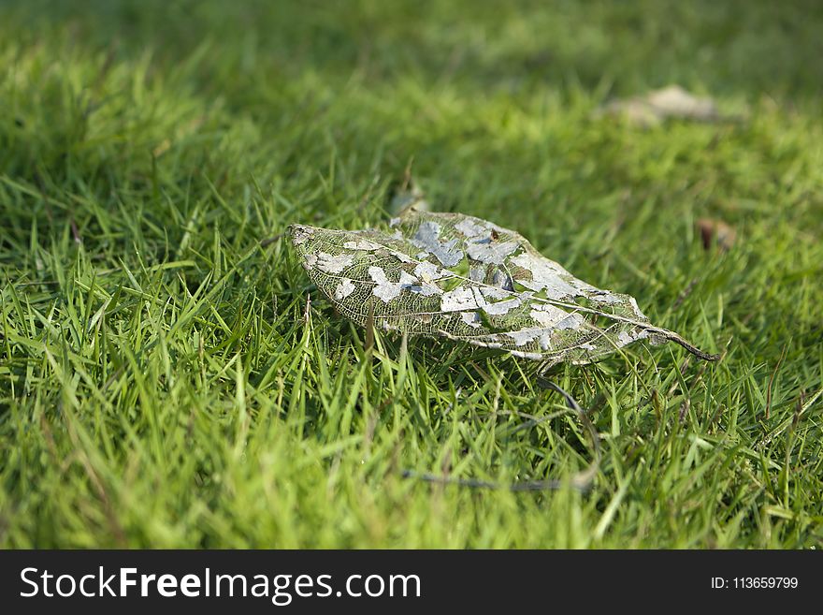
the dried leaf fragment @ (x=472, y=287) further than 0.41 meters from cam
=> no
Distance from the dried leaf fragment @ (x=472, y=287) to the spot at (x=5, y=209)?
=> approx. 0.156 meters
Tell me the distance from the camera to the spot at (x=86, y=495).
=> approx. 0.264 meters
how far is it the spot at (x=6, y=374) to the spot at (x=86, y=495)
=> approx. 0.057 meters
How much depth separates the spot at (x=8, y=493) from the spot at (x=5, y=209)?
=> approx. 0.100 meters
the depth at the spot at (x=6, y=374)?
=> approx. 0.304 meters
